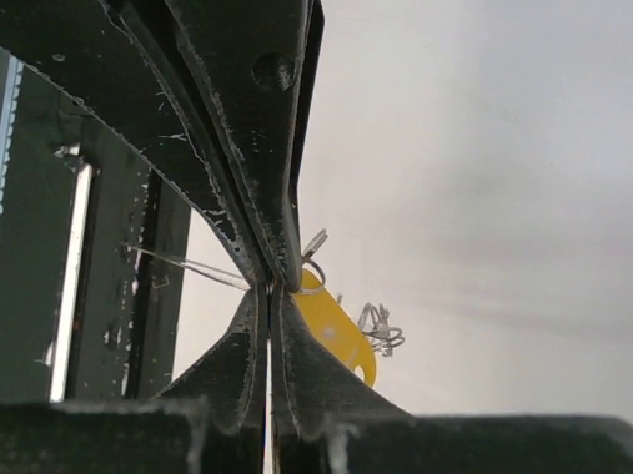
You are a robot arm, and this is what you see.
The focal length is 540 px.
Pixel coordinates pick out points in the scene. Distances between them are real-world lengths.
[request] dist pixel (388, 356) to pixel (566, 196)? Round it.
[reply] 8 in
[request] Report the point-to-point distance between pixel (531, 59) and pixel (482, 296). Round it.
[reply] 8 in
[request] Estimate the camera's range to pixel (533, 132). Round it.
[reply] 18 in
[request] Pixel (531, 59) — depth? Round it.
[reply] 18 in
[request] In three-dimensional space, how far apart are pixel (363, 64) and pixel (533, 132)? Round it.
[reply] 6 in
